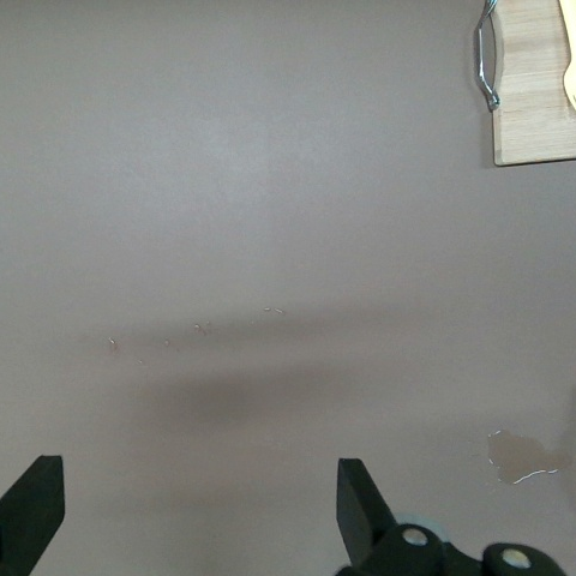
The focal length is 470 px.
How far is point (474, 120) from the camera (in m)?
0.509
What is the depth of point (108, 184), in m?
0.527
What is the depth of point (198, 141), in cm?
51.9
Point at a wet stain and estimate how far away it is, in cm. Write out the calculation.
Position in the image: (520, 456)
Endpoints: (489, 451), (555, 471)
Size in the image = sqrt((555 - 489)^2 + (471 - 451)^2) = 69 px
True size: about 8.6 cm
Depth = focal length * true size / size in the image = 470 * 8.6 / 69 = 58.6 cm
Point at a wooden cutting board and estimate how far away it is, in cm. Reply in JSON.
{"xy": [538, 129], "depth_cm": 50.4}
